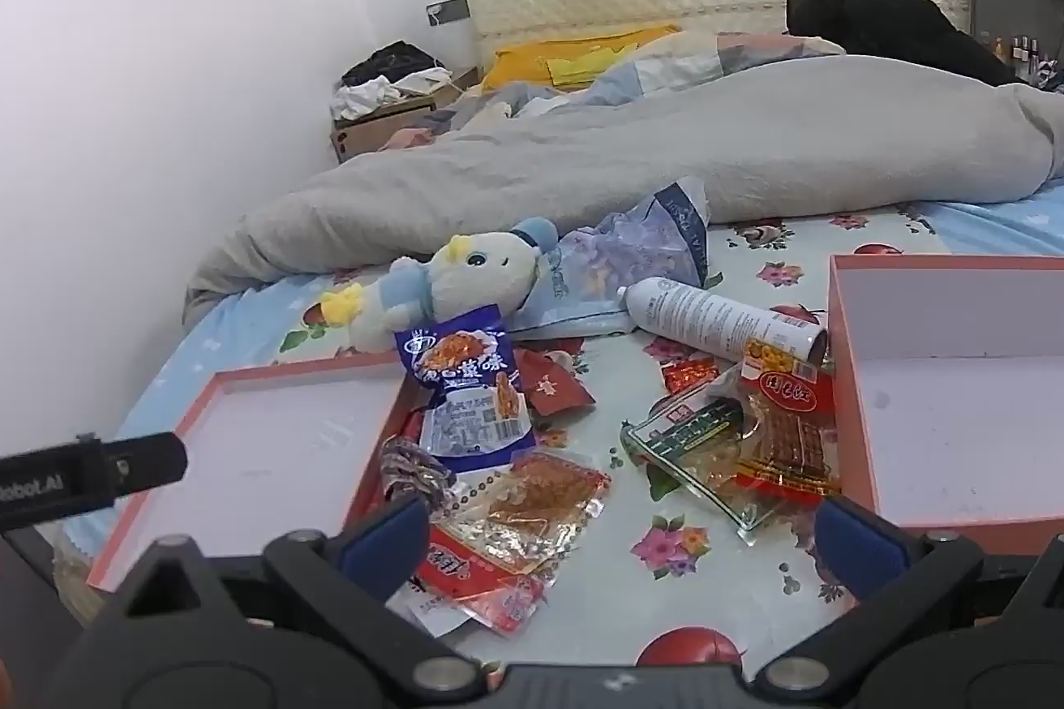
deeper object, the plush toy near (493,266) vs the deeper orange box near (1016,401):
plush toy
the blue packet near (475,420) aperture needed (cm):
8.8
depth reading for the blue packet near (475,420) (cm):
54.0
